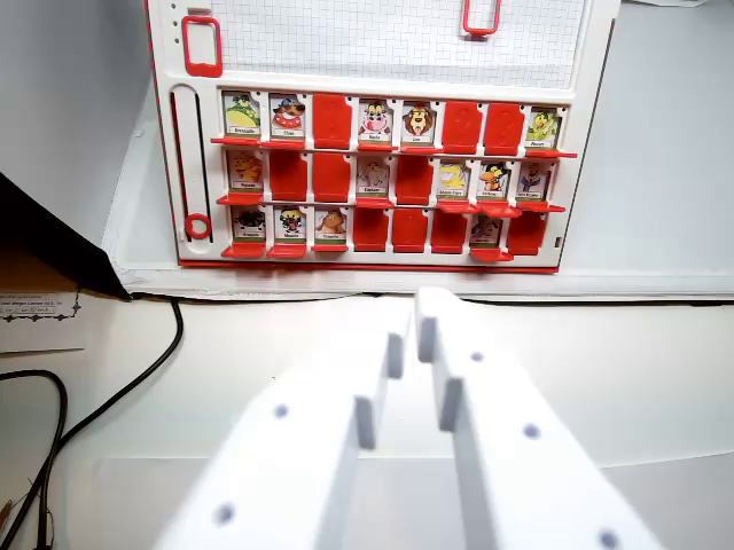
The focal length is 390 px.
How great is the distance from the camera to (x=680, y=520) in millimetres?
273

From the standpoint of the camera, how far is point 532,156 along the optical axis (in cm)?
29.7

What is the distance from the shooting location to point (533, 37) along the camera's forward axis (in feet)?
0.896

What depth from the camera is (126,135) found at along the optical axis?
358 mm

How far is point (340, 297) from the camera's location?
0.331m

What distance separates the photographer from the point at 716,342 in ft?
1.120

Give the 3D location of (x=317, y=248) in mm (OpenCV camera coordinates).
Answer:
(-40, -10, 311)

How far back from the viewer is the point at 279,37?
0.264m

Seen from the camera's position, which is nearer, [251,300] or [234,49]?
[234,49]

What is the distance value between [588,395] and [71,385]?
38.6 centimetres

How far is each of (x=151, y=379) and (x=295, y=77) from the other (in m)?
0.240

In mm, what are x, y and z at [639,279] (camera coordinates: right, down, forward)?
(235, 16, 347)

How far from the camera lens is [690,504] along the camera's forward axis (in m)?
0.280

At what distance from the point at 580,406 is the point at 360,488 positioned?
0.178 metres

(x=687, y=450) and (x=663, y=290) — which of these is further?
(x=663, y=290)

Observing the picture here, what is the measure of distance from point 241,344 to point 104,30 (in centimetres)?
27.2

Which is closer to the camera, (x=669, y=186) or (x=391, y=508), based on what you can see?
(x=391, y=508)

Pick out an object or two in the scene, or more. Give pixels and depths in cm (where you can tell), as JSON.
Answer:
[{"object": "white tabletop", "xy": [642, 367], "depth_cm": 32.6}, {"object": "black cable", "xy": [126, 384]}, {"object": "red game board", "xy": [367, 172], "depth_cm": 30.3}]
